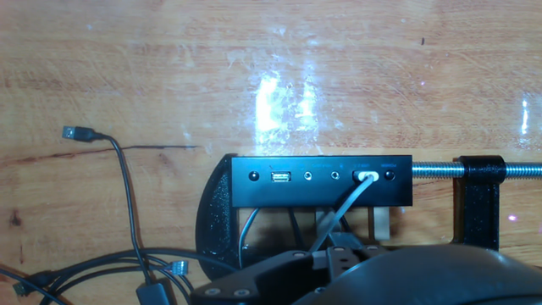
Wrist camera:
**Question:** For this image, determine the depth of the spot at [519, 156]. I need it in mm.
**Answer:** That's 396 mm.

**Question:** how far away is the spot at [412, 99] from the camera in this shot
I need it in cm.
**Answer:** Somewhere near 39.5 cm.

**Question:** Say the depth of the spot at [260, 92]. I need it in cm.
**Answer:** Estimated at 39.4 cm.

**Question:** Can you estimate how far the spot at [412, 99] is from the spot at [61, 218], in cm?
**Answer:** Estimated: 37.8 cm.

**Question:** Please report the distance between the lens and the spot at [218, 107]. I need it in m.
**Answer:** 0.393 m or so.

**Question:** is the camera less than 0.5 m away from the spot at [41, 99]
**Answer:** yep

